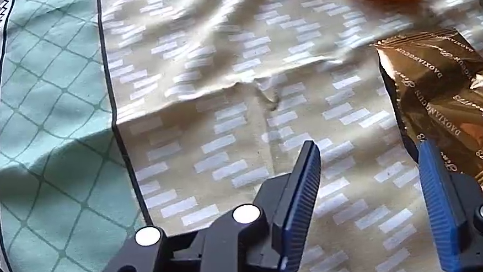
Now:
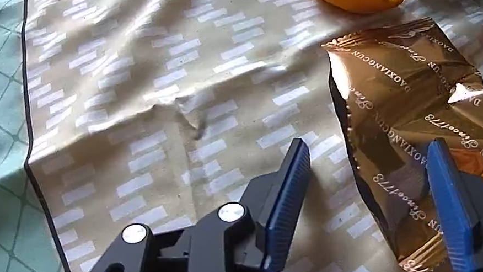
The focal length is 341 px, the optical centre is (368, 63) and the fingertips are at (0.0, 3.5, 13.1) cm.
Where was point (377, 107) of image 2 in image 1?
[418, 86]
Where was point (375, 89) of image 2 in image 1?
[416, 73]
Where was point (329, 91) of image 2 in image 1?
[380, 75]
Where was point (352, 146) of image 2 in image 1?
[400, 112]
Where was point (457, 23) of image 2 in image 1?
[475, 33]
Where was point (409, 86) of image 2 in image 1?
[441, 73]
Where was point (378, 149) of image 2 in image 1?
[419, 116]
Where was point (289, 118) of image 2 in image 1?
[346, 99]
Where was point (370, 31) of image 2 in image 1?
[407, 36]
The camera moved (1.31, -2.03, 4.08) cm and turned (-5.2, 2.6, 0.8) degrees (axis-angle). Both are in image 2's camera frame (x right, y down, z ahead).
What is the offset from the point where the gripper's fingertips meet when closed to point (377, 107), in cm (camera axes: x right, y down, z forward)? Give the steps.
In image 1: (418, 86)
Lens distortion: small
With the camera's turn undone = (418, 86) rotated by (5.2, -2.6, -0.8) degrees = (402, 54)
Shift in y = 54 - 107 = -53 px
Pixels from centre = 54 - 63 = -9 px
Depth = (focal length * move down - pixels from centre * move ahead) / shift = (341 * (-2.03) - (-9) * 4.08) / (-53) = (-692.23 - (-36.72)) / (-53) = -655.51 / (-53) = 12.4 cm
Right of the camera = (x - centre x) * depth / focal length = (377 - 368) * 12.4 / 341 = 0.3 cm
Down from the camera = (y - centre y) * depth / focal length = (107 - 63) * 12.4 / 341 = 1.6 cm
Offset = (right, down, depth) - fingertips = (0.3, 1.6, 12.4) - (0.0, 3.5, 13.1) = (0.3, -1.9, -0.7) cm
If I closed now, would that point be between the fingertips? no
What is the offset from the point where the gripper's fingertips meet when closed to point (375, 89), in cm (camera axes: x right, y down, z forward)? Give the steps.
In image 1: (416, 73)
Lens distortion: small
With the camera's turn undone = (416, 73) rotated by (5.2, -2.6, -0.8) degrees = (400, 41)
Shift in y = 41 - 89 = -48 px
Pixels from centre = 41 - 63 = -22 px
Depth = (focal length * move down - pixels from centre * move ahead) / shift = (341 * (-2.03) - (-22) * 4.08) / (-48) = (-692.23 - (-89.76)) / (-48) = -602.47 / (-48) = 12.6 cm
Right of the camera = (x - centre x) * depth / focal length = (375 - 368) * 12.6 / 341 = 0.3 cm
Down from the camera = (y - centre y) * depth / focal length = (89 - 63) * 12.6 / 341 = 1.0 cm
Offset = (right, down, depth) - fingertips = (0.3, 1.0, 12.6) - (0.0, 3.5, 13.1) = (0.3, -2.5, -0.5) cm
If I closed now, would that point be between the fingertips? no
